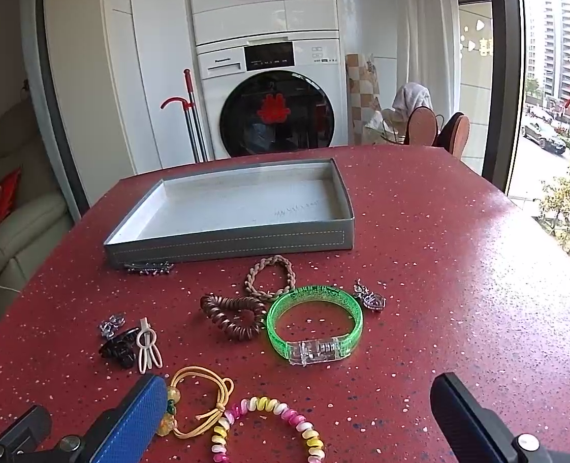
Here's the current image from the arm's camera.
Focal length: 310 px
Looking at this photo, what's the depth of the spot at (x=519, y=232), in meters? No need to be exact. Digits only. -> 0.33
Looking at this photo, what's the depth of the tray located at (x=230, y=243), in meters? No need to be exact. Digits only. -> 0.32
Looking at this photo, what's the depth of the silver clip located at (x=147, y=268), in meters? No need to be exact. Digits only. -> 0.33
Looking at this photo, what's the depth of the spot at (x=454, y=432), in meters? No need to be exact. Digits only. -> 0.07
Looking at this photo, what's the depth of the charm located at (x=369, y=296), in meters? No need to be exact. Digits only. -> 0.25
Looking at this photo, what's the depth of the spot at (x=102, y=318), in meters? No need to be exact. Digits only. -> 0.27
I'm checking: the spot at (x=174, y=164) further than 3 m from the camera? True or false? -> False.
